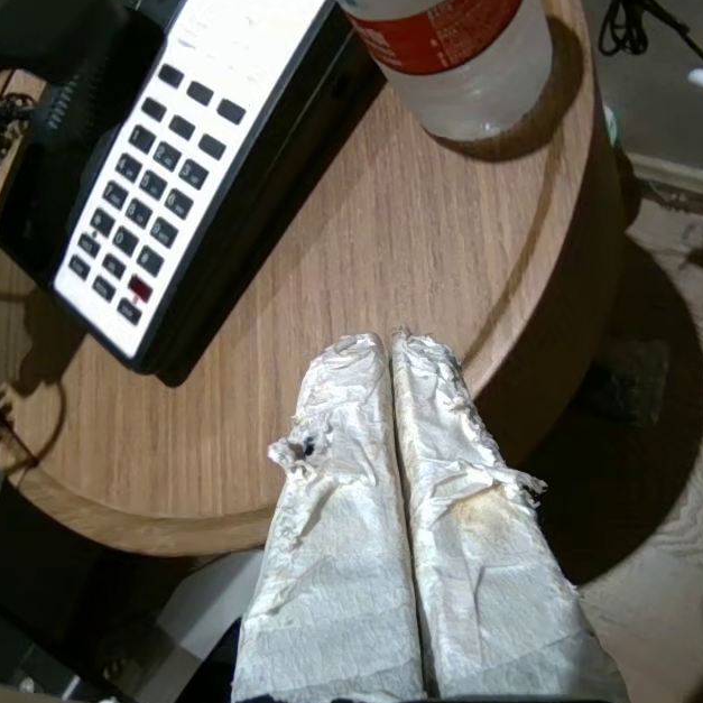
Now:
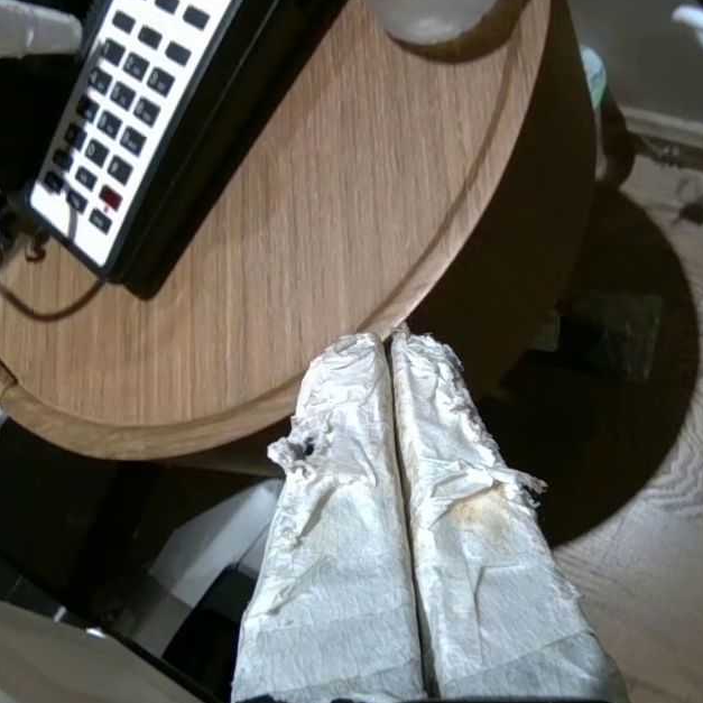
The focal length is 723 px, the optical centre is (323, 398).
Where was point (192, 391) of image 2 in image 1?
[223, 486]
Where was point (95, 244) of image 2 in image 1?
[124, 335]
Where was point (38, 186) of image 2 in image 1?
[63, 270]
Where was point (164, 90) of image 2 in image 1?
[197, 183]
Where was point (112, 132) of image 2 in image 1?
[142, 222]
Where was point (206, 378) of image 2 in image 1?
[238, 473]
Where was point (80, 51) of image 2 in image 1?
[107, 135]
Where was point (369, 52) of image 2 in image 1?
[404, 145]
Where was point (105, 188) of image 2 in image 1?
[135, 278]
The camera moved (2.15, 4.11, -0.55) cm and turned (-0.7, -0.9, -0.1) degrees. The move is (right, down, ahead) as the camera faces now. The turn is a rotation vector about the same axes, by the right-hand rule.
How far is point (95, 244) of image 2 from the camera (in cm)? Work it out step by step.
In image 1: (124, 335)
Lens distortion: small
With the camera's turn undone = (124, 335) rotated by (0.7, 0.9, 0.1) degrees = (136, 326)
Disparity in y = 326 - 244 = 82 px
Pixels from centre = 326 - 398 = -72 px
Depth = (focal length * move down - pixels from centre * move ahead) / disparity = (723 * 4.11 - (-72) * (-0.55)) / 82 = (2971.53 - 39.6) / 82 = 2931.93 / 82 = 35.8 cm
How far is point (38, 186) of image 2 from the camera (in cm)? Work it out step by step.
In image 1: (63, 270)
Lens distortion: small
With the camera's turn undone = (63, 270) rotated by (0.7, 0.9, 0.1) degrees = (75, 261)
Disparity in y = 261 - 186 = 75 px
Pixels from centre = 261 - 398 = -137 px
Depth = (focal length * move down - pixels from centre * move ahead) / disparity = (723 * 4.11 - (-137) * (-0.55)) / 75 = (2971.53 - 75.35) / 75 = 2896.18 / 75 = 38.6 cm
